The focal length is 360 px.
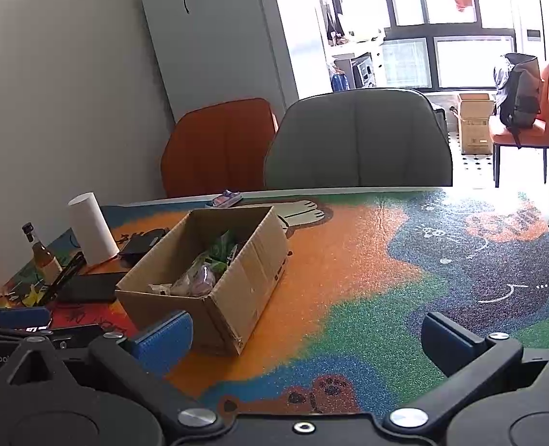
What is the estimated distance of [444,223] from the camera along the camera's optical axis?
0.539m

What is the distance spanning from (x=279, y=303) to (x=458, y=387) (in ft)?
1.392

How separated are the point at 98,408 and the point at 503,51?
3.473 metres

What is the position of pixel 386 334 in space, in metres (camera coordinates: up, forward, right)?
(-0.127, 0.385, 0.126)

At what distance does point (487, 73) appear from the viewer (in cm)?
260.6

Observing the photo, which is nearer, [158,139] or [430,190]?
[430,190]

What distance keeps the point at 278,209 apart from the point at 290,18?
736 millimetres

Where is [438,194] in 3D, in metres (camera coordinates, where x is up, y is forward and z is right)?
(0.054, 0.622, 0.304)

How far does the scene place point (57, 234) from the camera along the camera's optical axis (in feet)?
3.065

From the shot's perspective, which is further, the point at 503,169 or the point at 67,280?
the point at 503,169

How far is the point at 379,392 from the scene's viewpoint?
322 mm

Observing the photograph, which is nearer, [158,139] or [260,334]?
[260,334]

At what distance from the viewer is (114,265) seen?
2.234 feet

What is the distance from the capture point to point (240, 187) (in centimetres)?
118.9

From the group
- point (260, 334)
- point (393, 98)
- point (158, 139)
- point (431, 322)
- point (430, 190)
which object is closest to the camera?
point (431, 322)

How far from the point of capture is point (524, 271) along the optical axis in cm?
39.7

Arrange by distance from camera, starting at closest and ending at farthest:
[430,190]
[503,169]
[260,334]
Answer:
[260,334] → [430,190] → [503,169]

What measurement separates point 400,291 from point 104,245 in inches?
22.62

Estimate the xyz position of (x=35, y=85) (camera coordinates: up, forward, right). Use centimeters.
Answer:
(39.8, 82.6, -70.6)

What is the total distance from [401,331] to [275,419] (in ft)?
1.199

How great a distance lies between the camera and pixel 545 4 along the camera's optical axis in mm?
1497

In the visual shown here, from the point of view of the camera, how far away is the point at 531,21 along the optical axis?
2.079 meters

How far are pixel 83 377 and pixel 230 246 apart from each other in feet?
1.439
